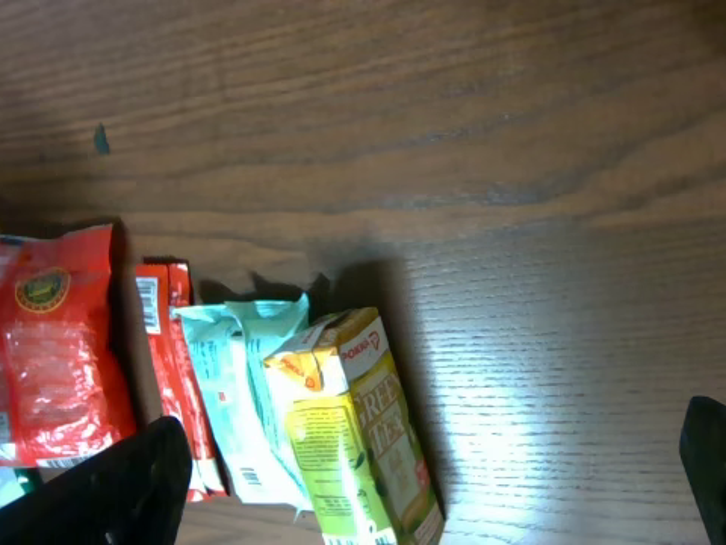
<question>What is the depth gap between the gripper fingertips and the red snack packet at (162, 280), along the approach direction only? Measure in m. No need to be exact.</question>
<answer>The red snack packet at (162, 280) is 0.18 metres ahead.</answer>
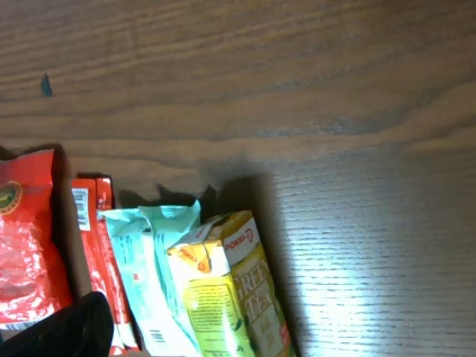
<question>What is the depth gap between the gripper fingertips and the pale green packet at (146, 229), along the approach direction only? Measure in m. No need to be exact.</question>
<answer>The pale green packet at (146, 229) is 0.14 metres ahead.</answer>
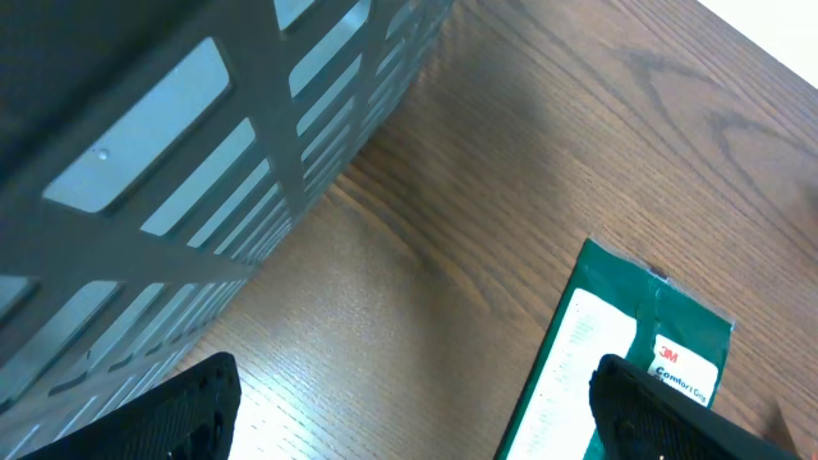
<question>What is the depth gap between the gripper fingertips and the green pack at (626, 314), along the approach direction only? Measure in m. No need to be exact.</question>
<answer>The green pack at (626, 314) is 0.18 metres ahead.</answer>
